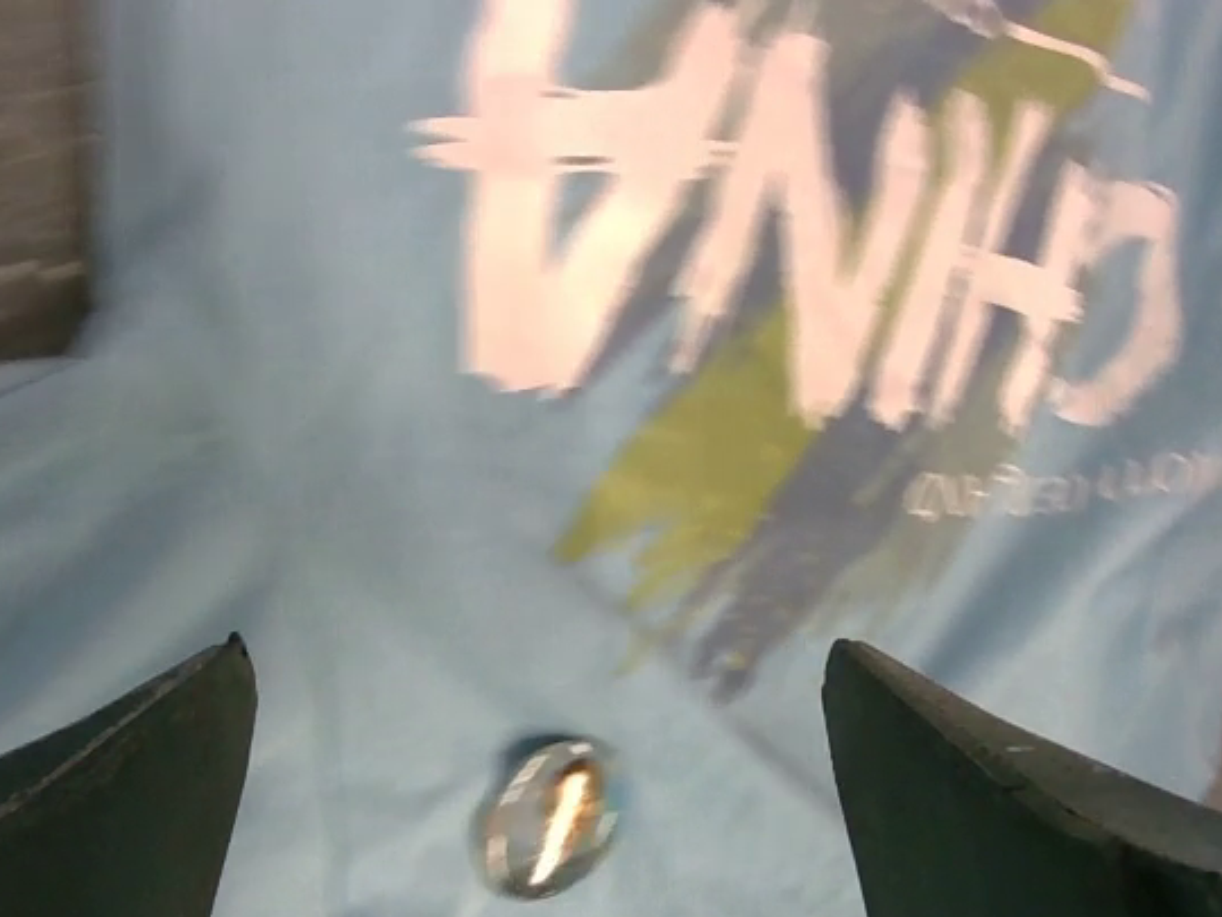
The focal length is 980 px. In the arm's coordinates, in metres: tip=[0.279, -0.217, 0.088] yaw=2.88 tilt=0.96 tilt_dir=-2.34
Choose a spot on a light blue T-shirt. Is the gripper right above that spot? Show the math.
Light blue T-shirt: at (686, 338)
Where the gripper would land: (343, 611)
Error right in the image ≈ 0.096 m
Error up in the image ≈ 0.064 m
Image right, in the arm's axes = (cos(yaw), sin(yaw)) = (cos(2.88), sin(2.88)) = (-0.966, 0.259)
Image up, in the arm's axes = (-sin(yaw), cos(yaw)) = (-0.259, -0.966)
Move = error right × image right + error up × image up = 0.096 × (-0.966, 0.259) + 0.064 × (-0.259, -0.966) = (-0.109, -0.037) m
New position = tip + move = (0.279, -0.217) + (-0.109, -0.037) = (0.170, -0.254) m
Length of the move = √((-0.109)² + (-0.037)²) = 0.115 m
Lined up (within 0.02 m)? 0.115 ≥ 0.02, so no
